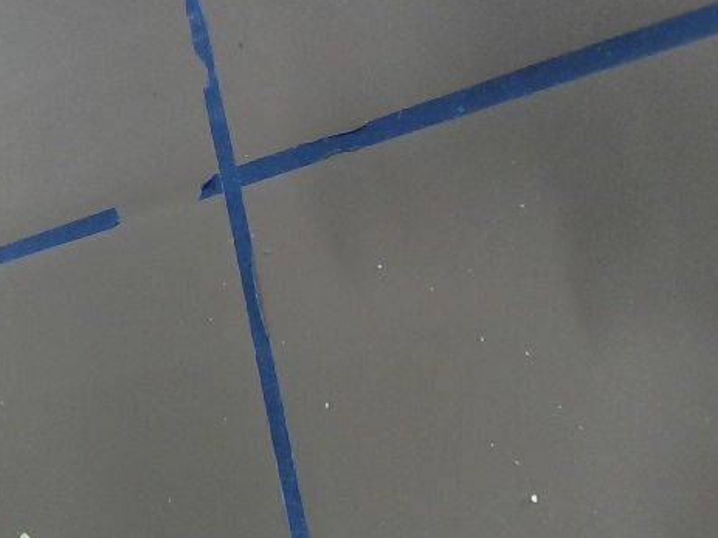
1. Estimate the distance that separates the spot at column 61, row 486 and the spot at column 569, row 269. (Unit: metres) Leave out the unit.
0.298
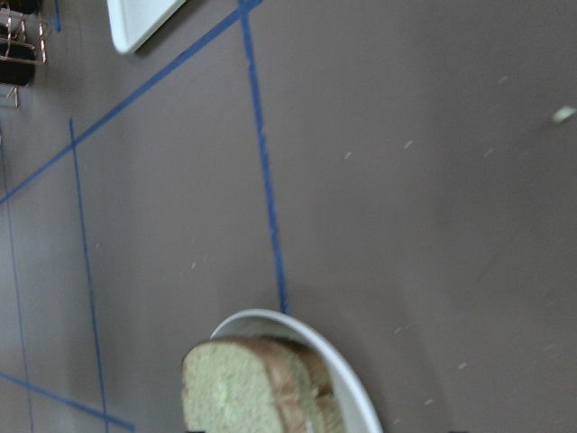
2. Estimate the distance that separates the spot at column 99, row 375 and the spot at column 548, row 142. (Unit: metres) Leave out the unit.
0.633
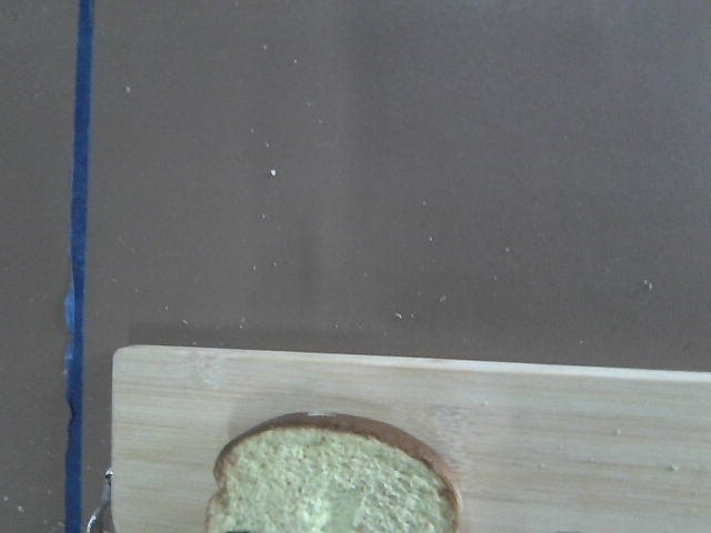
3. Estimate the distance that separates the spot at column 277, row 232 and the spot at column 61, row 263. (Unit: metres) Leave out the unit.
0.124
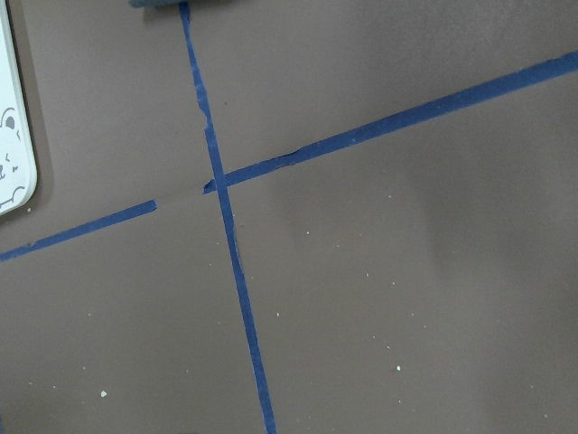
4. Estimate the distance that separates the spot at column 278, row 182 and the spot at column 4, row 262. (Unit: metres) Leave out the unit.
0.375
